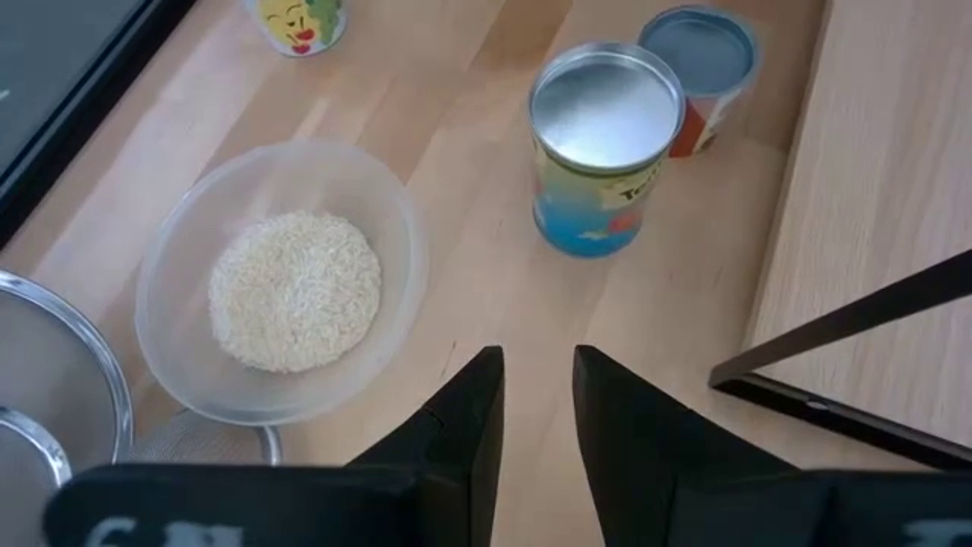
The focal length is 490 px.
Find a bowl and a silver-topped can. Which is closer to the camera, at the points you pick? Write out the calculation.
Bowl: at (298, 175), depth ≈ 29.4 cm
Silver-topped can: at (605, 96), depth ≈ 21.9 cm
Depths: 21.9 < 29.4
Closer: silver-topped can
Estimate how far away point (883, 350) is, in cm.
21.9
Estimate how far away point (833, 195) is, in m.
0.247
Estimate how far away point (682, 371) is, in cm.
26.8
